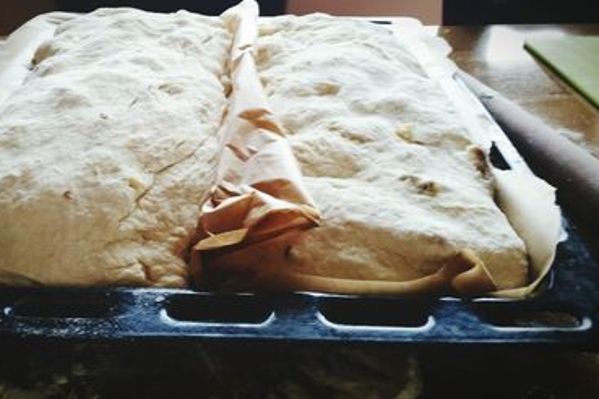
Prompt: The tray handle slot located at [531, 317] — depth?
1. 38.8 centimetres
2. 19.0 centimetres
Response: 1

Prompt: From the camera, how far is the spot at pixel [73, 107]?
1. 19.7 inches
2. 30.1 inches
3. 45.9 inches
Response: 1

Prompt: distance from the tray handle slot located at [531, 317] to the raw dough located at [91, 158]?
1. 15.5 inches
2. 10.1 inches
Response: 2

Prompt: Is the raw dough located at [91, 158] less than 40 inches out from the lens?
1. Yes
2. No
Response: 1

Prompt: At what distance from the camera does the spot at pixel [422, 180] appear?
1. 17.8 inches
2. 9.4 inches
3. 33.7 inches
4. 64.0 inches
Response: 1

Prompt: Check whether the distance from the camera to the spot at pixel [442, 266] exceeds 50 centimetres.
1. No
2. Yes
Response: 1

